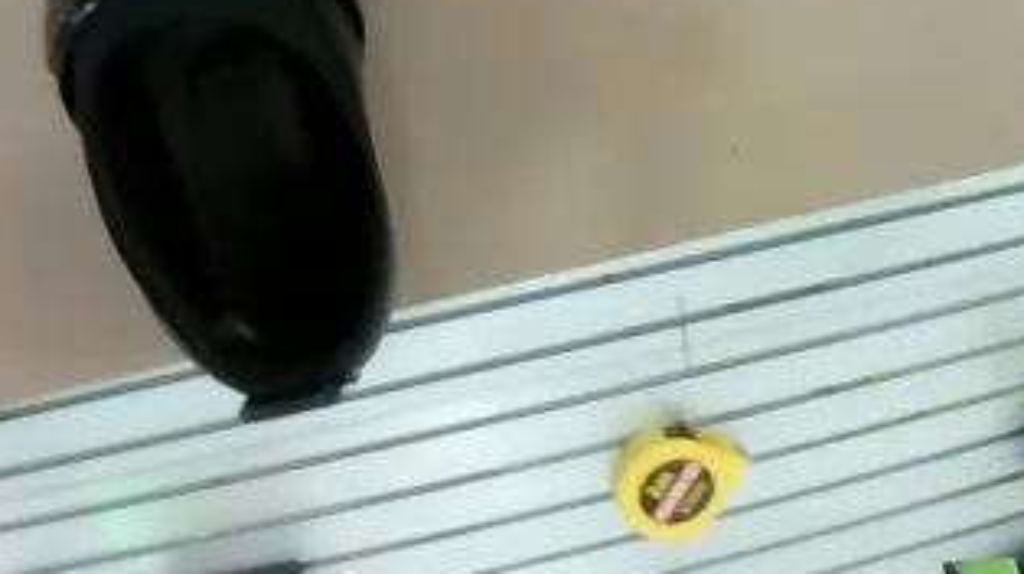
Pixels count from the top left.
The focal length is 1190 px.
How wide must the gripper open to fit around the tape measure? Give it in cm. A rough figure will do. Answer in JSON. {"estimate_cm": 6}
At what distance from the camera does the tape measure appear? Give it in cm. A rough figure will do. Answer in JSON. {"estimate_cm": 59}
